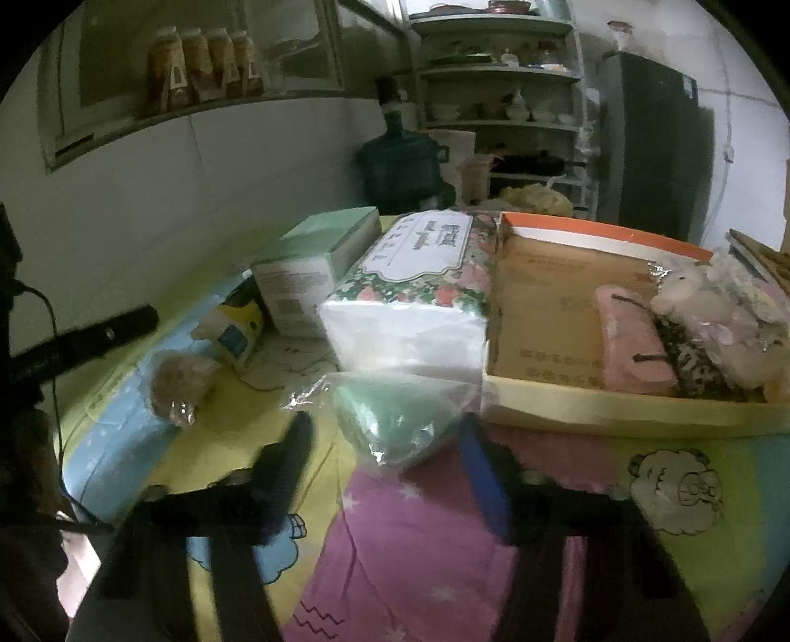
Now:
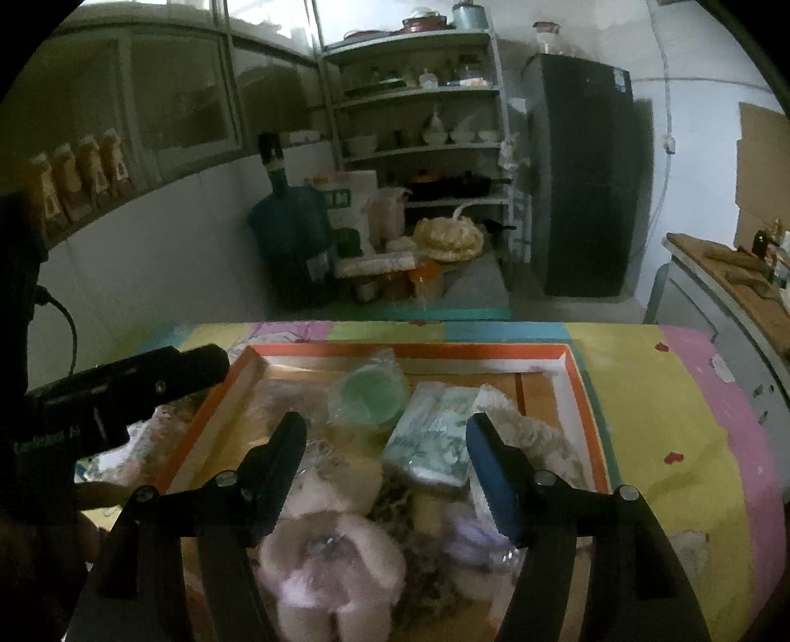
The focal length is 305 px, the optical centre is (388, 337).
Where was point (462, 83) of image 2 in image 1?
[544, 66]
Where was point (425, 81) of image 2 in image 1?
[508, 60]
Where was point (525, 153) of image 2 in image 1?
[596, 142]
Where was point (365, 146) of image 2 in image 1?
[448, 113]
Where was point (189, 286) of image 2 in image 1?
[304, 203]
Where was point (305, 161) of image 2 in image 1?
hidden
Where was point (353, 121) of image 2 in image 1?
[434, 89]
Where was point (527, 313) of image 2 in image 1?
hidden
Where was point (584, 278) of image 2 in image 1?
hidden
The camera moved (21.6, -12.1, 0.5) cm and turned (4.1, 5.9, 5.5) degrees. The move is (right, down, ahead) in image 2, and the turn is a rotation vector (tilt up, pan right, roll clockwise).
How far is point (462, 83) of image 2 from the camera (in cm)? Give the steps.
In image 1: (544, 66)
Lens distortion: too large to triangulate
Depth ≈ 125.5 cm
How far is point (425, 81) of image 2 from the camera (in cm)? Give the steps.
In image 1: (508, 60)
Lens distortion: too large to triangulate
Depth ≈ 136.9 cm
